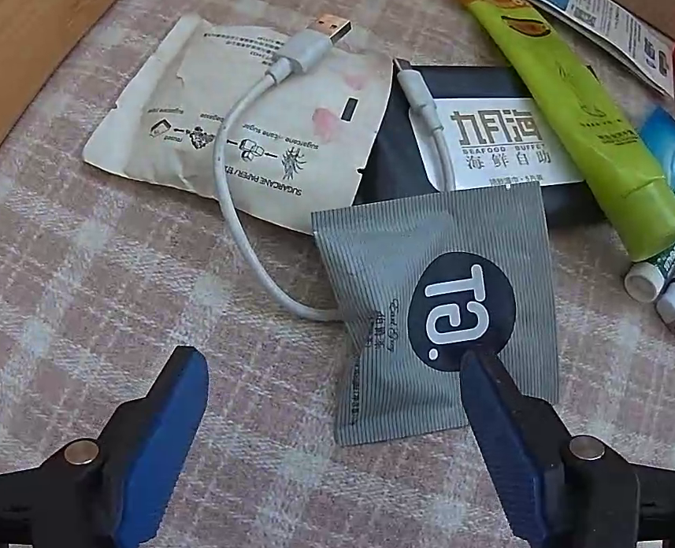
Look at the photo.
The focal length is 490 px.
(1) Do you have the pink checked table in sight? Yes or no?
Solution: yes
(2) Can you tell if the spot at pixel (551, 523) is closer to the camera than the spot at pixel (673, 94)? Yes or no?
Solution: yes
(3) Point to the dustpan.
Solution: dustpan not found
